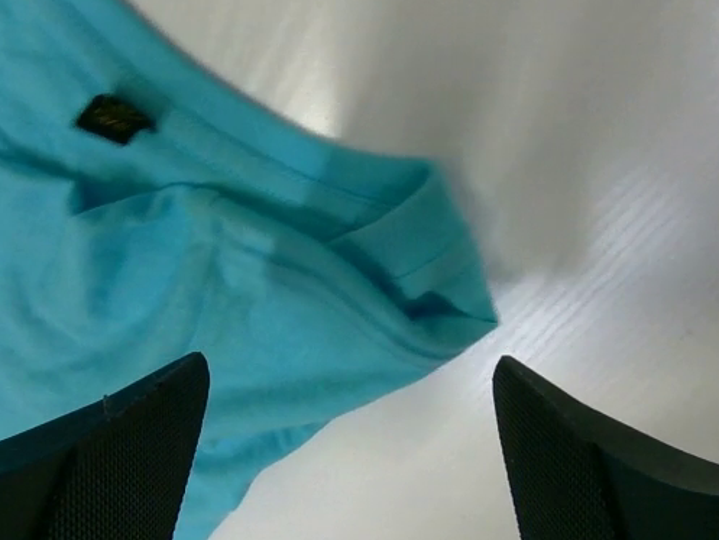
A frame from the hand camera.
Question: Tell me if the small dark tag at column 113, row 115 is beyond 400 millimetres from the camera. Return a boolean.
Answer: False

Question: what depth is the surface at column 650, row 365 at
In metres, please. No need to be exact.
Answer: Somewhere near 0.16 metres.

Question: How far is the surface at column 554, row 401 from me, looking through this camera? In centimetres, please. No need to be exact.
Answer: It's 11 centimetres away.

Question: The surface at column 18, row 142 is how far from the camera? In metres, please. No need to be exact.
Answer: The camera is 0.18 metres from the surface at column 18, row 142.

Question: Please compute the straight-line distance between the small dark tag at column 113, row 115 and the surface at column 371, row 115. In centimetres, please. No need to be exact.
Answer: Close to 7 centimetres.

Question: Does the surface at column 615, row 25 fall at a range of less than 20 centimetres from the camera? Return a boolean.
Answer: True

